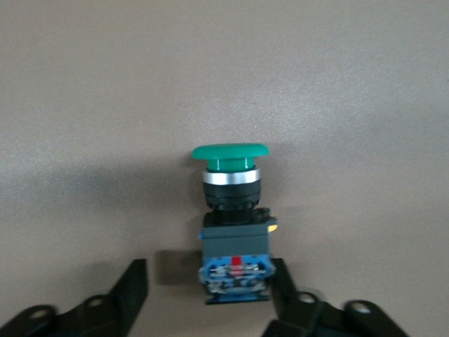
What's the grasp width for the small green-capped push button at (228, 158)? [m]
0.013 metres
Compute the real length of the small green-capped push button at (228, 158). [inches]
1.2 inches
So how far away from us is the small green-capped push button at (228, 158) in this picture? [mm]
127 millimetres
